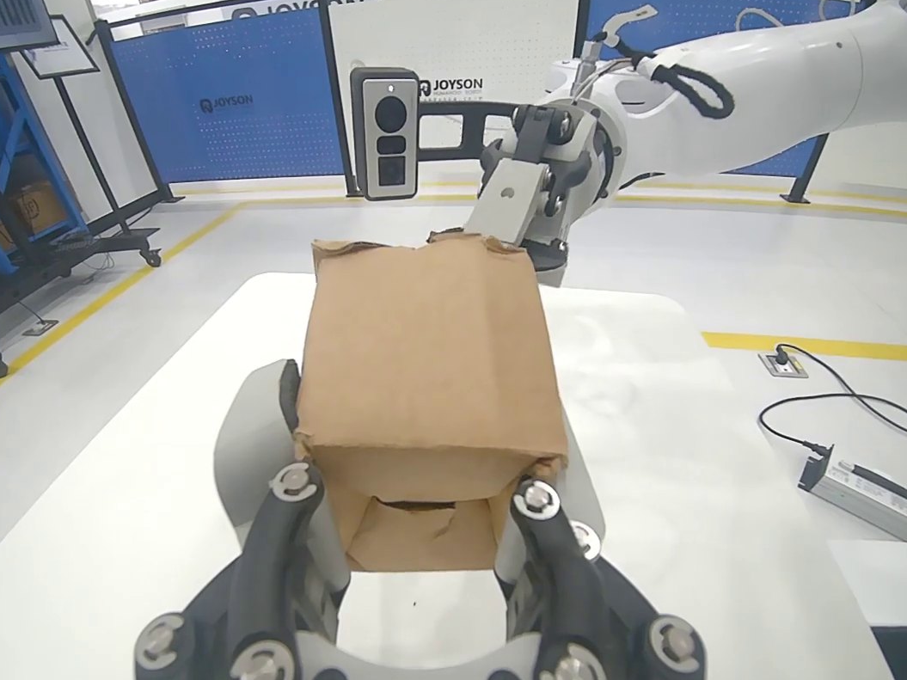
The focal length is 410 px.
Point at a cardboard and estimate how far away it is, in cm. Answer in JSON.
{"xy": [429, 397], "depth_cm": 10.4}
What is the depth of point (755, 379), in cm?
129.5
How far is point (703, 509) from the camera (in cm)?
30.0
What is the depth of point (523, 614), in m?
0.082
